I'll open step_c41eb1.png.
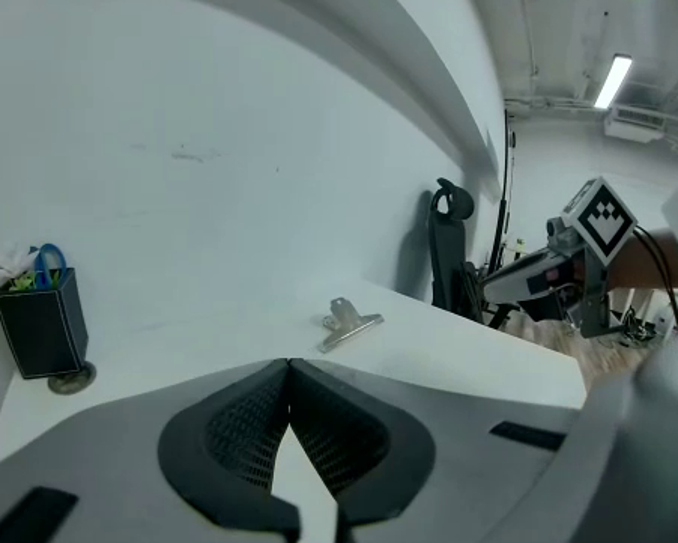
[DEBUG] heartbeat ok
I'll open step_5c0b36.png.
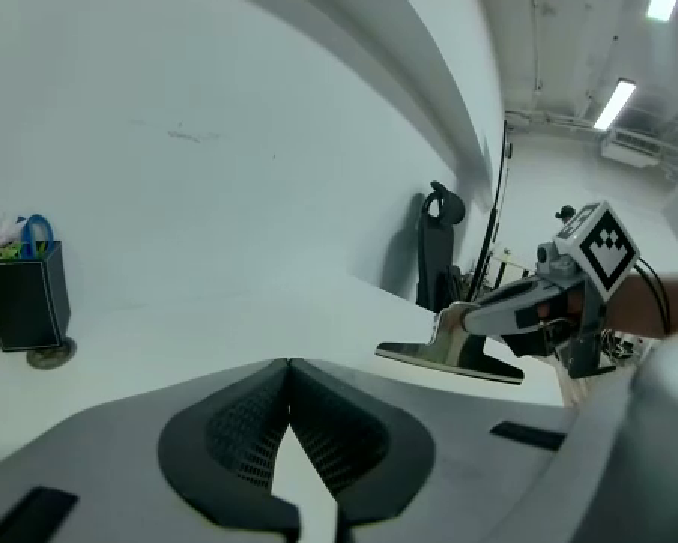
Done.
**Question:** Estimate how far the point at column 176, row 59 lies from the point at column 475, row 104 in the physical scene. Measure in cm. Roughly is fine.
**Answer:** 149 centimeters.

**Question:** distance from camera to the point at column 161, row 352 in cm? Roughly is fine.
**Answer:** 26 centimeters.

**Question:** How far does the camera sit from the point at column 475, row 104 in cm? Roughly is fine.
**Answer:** 107 centimeters.

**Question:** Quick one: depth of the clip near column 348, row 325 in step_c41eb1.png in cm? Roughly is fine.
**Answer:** 46 centimeters.

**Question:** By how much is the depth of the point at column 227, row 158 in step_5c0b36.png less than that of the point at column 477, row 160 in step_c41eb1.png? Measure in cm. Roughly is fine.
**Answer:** 147 centimeters.

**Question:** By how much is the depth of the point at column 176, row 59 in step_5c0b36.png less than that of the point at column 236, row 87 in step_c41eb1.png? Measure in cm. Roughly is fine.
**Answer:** 10 centimeters.

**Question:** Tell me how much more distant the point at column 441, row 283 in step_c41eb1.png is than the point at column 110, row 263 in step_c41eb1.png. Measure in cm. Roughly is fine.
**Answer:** 73 centimeters.

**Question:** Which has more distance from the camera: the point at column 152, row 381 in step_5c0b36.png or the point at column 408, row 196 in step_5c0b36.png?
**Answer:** The point at column 408, row 196 in step_5c0b36.png.

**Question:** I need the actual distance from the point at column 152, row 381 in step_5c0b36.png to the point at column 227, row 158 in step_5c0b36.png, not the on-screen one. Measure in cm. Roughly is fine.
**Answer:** 39 centimeters.

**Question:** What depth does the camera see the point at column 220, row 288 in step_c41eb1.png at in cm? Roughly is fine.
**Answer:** 42 centimeters.

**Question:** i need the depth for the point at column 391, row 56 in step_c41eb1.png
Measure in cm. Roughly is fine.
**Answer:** 61 centimeters.

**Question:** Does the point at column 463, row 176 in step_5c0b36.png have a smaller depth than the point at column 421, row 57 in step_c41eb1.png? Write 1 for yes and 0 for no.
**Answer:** 0

